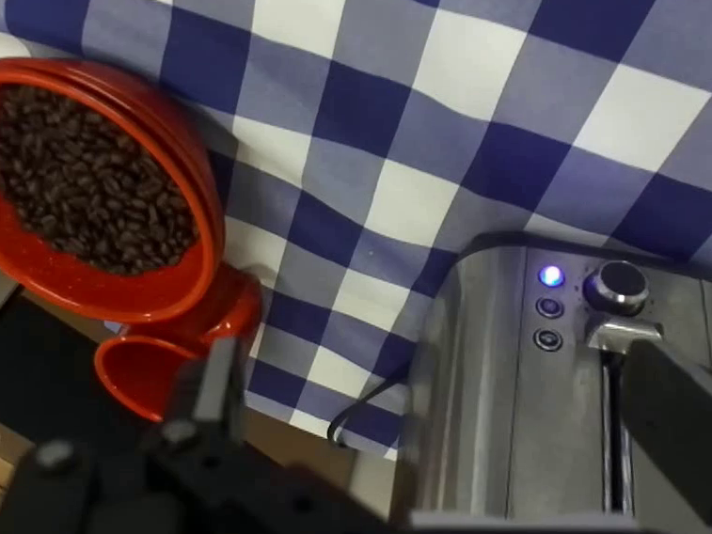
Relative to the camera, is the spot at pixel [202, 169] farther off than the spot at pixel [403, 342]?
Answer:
no
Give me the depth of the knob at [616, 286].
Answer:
approximately 32.3 centimeters
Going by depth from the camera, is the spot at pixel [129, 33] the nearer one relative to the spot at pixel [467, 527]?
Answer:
no
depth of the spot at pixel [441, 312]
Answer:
approximately 38.1 centimeters
